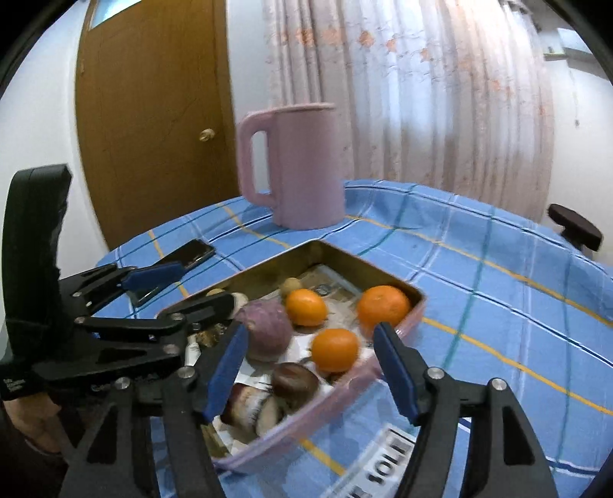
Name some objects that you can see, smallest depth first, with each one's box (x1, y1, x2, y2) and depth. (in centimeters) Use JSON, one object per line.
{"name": "brown chestnut", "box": [271, 362, 320, 413], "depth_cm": 12.7}
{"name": "orange fruit", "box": [311, 329, 360, 373], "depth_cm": 15.9}
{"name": "purple onion", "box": [235, 300, 293, 362], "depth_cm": 16.6}
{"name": "orange fruit", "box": [356, 285, 411, 339], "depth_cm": 18.7}
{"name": "orange fruit", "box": [285, 289, 328, 326], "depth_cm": 20.6}
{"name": "small green round fruit", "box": [280, 277, 303, 300], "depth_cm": 24.3}
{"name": "pink rectangular tray", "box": [187, 241, 426, 473], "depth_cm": 24.4}
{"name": "pink pitcher", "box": [237, 103, 345, 230], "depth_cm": 36.8}

